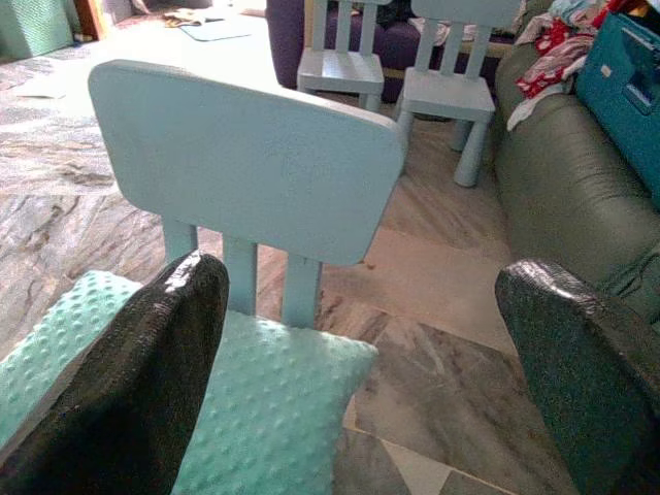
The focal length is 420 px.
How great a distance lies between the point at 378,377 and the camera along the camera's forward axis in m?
0.941

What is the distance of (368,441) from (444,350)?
0.964 feet

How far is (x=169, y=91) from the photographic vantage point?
44.5 cm

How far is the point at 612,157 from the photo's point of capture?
820mm

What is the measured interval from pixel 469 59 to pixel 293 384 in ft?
4.565

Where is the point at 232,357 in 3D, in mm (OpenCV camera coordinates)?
(-114, 132, 503)

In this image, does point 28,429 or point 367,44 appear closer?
point 28,429

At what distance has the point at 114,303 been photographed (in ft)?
1.808

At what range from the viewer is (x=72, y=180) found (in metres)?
1.339

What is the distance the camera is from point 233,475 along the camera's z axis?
0.429 meters

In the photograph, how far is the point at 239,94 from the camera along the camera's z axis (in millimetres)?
424

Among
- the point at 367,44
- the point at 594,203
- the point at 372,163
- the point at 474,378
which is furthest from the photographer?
the point at 367,44

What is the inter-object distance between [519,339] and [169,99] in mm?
452

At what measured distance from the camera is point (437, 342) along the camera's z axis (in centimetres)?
101.8

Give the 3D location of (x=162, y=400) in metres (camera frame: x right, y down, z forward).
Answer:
(-0.027, 0.025, 0.067)

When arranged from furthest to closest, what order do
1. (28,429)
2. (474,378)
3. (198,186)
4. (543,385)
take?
(474,378) > (198,186) > (543,385) > (28,429)

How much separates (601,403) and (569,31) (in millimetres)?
1363

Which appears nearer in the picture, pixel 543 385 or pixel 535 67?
pixel 543 385

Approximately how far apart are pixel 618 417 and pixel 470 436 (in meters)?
0.916

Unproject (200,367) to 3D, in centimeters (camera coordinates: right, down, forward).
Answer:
(-2.5, 2.4, 8.4)

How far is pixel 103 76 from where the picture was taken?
45.9cm

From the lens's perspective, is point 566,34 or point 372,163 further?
point 566,34

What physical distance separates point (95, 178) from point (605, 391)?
5.032 ft
